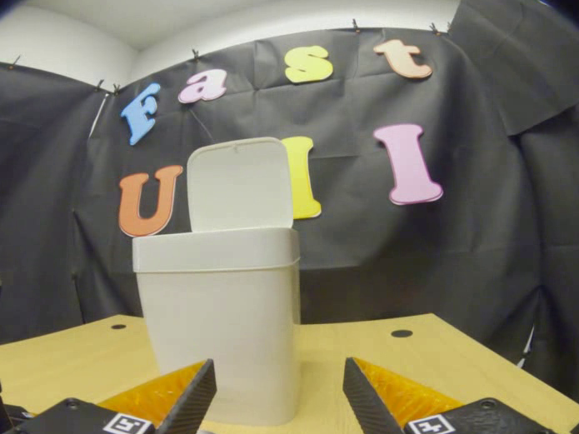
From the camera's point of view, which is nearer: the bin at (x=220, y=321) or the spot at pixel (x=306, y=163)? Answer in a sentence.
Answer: The bin at (x=220, y=321) is in front.
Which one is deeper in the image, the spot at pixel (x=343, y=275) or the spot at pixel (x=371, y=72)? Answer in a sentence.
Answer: The spot at pixel (x=371, y=72) is the more distant one.
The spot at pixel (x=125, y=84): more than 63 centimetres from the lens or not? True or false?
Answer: true
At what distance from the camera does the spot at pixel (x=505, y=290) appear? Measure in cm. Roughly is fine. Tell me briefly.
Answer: Looks like 61 centimetres.
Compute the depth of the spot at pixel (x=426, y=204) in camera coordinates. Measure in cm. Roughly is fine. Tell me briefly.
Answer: 73 centimetres from the camera.
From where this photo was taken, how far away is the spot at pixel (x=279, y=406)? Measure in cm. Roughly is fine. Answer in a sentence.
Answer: The camera is 26 centimetres from the spot at pixel (x=279, y=406).
